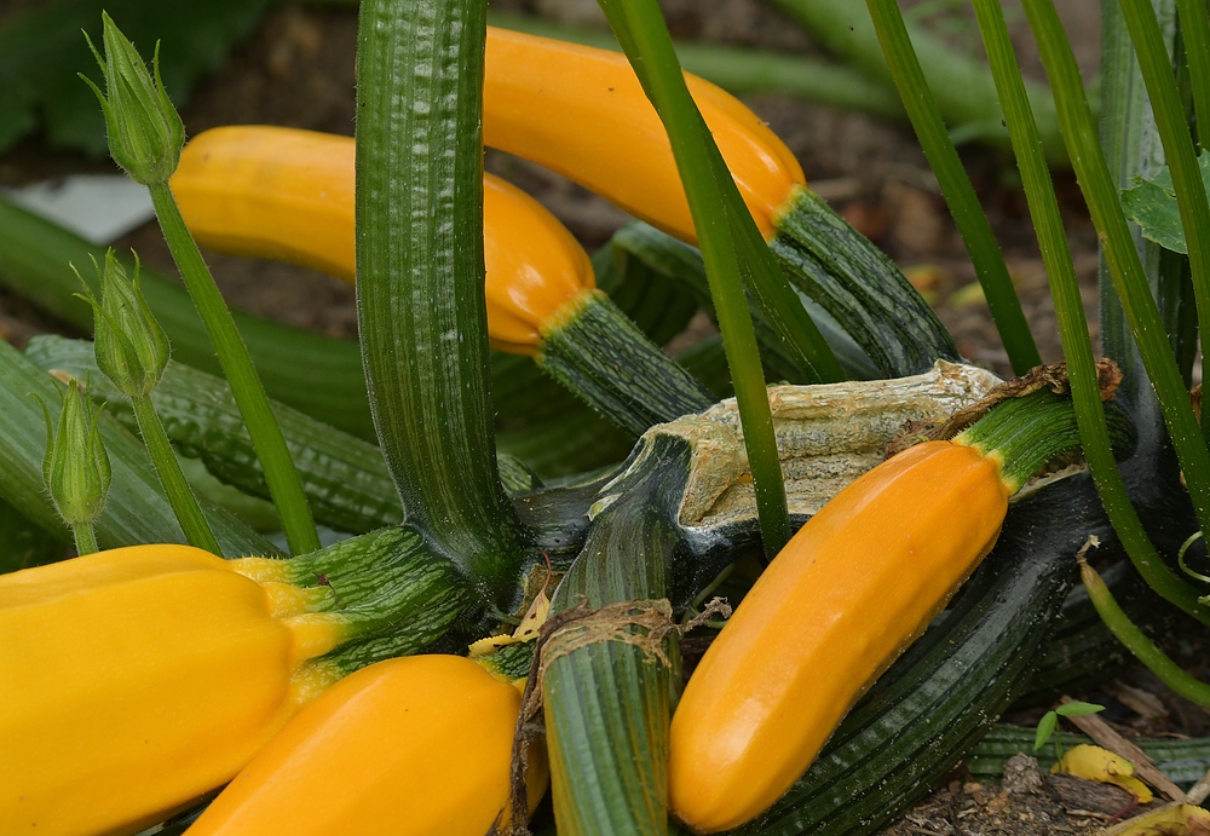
From the flower bud located at (137, 110), how far is the dark green stem located at (241, 379)? Tell me briefly. Answer: roughly 0.089 m
Estimate the distance that separates the curved yellow squash located at (318, 220) and the spot at pixel (1013, 575). Tell me briefly. Answer: About 0.269 m, straight-line.
Is the curved yellow squash located at (318, 220) nearer to the camera than the dark green stem located at (241, 379), or the other way round? Tell me briefly. Answer: The dark green stem is closest.
does the flower bud located at (137, 110) sit further than 0.66 m away from the lens
(Y/N) Answer: N
camera to the spot at pixel (431, 298) distance pls
Tell me briefly. Answer: 0.547 m.
Is it the spot at pixel (465, 685) or the spot at pixel (511, 254) that's closer to the camera? Tell me briefly. Answer: I'd say the spot at pixel (465, 685).
Can you tell how far the spot at pixel (1013, 575) is from the camera? Tell me briefly. Answer: Roughly 0.600 m.
